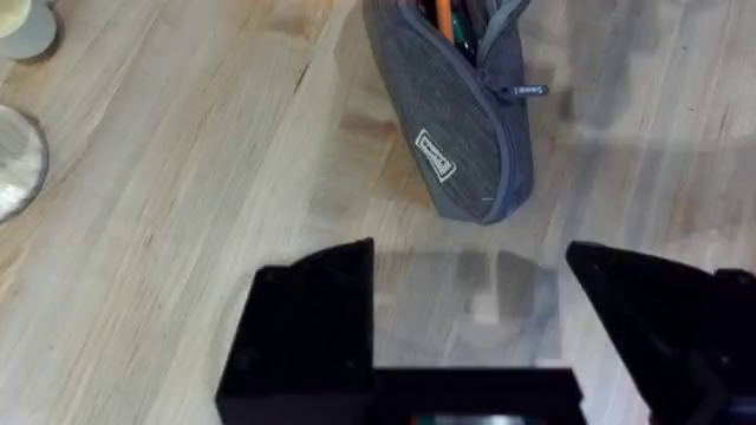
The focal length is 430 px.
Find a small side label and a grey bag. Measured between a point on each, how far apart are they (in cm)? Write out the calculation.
Small side label: pixel (442, 164), depth ≈ 30.3 cm
Grey bag: pixel (457, 100), depth ≈ 26.9 cm
Offset across the image ≈ 3.6 cm
Depth offset = 30.3 - 26.9 = 3.4 cm
Total distance = √(offset across the image² + depth offset²) = √(3.6² + 3.4²) = 5.0 cm
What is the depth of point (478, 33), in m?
0.32
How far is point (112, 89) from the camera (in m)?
0.35
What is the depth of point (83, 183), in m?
0.34
